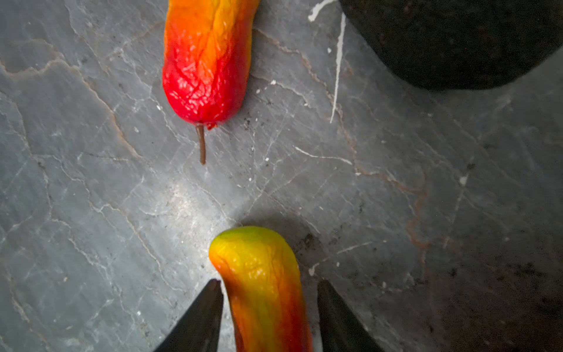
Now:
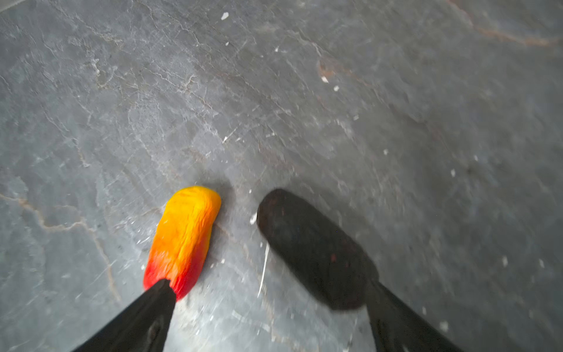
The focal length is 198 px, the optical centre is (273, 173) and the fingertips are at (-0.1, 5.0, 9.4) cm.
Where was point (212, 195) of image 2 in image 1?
out of view
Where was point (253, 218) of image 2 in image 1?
[313, 14]
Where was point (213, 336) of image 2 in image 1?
[272, 181]
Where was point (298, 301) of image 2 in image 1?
[392, 121]
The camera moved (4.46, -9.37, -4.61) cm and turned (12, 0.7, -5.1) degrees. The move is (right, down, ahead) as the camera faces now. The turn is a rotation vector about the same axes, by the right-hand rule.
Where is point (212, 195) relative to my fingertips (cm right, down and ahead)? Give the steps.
Match in image 1: out of view, so can't triangulate
Depth ≈ 15.9 cm
Right of the camera ≈ -5.0 cm
Down from the camera ≈ 1.6 cm
Offset = (right, down, depth) - fingertips = (-5.0, 1.6, 15.9) - (-0.1, 5.0, 9.4) = (-4.9, -3.4, 6.5) cm
Between the fingers? no
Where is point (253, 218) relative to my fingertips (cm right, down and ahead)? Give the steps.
Match in image 1: (313, 14)
Lens distortion: small
With the camera's turn undone = (313, 14) rotated by (-12, -0.7, 5.1) degrees = (316, 77)
Shift in y = 77 - 218 = -141 px
Pixels from centre = 77 - 173 = -96 px
Depth = (focal length × move down - pixels from centre × move ahead) / shift = (198 × (-9.37) - (-96) × (-4.61)) / (-141) = (-1855.26 - 442.56) / (-141) = -2297.82 / (-141) = 16.3 cm
Right of the camera ≈ -1.7 cm
Down from the camera ≈ 3.5 cm
Offset = (right, down, depth) - fingertips = (-1.7, 3.5, 16.3) - (-0.1, 5.0, 9.4) = (-1.6, -1.5, 6.9) cm
Between the fingers? no
